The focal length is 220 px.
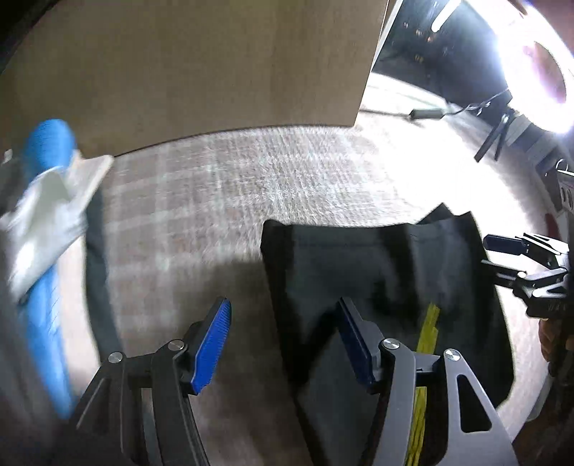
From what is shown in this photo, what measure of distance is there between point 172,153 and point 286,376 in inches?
8.65

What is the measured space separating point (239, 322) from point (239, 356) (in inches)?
0.95

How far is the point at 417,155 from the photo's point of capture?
0.26 m

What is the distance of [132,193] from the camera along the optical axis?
16.3 cm

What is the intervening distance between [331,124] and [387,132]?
0.09 m

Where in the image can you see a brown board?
(197, 60)

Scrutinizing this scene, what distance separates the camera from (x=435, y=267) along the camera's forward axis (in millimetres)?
128

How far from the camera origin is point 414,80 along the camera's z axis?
1.095ft

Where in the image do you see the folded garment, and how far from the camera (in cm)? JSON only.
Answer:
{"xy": [387, 272], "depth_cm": 12.5}

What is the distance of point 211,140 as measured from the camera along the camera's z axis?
20.0 centimetres

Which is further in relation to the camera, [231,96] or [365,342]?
[231,96]

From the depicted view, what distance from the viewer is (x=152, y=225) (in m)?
0.16

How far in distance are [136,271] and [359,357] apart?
0.16 meters

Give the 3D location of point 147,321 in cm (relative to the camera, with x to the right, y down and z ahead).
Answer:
(-9.8, 5.8, 12.9)

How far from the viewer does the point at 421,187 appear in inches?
9.00

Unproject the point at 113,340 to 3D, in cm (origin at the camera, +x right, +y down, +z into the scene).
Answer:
(-12.4, 7.3, 11.2)

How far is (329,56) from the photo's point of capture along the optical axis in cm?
16.8

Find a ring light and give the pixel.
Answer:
(538,68)

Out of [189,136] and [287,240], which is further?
[189,136]

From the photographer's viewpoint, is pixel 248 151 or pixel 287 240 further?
pixel 248 151
